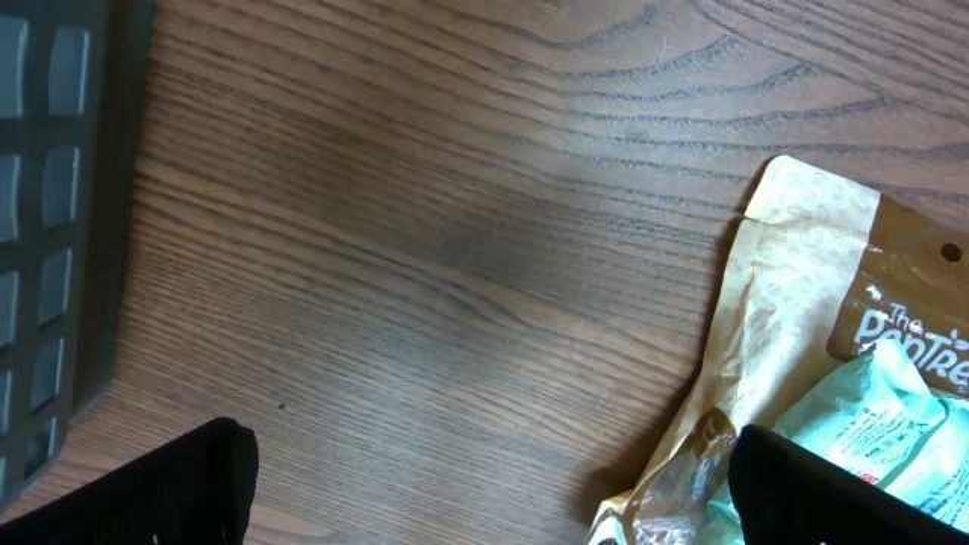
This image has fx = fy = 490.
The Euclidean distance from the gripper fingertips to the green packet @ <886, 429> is 147 millimetres.
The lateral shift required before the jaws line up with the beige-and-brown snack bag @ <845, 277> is 139 millimetres to the right.
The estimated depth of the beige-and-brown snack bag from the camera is 187 millimetres.
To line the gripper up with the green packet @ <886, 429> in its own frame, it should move 131 millimetres to the right and 43 millimetres down.
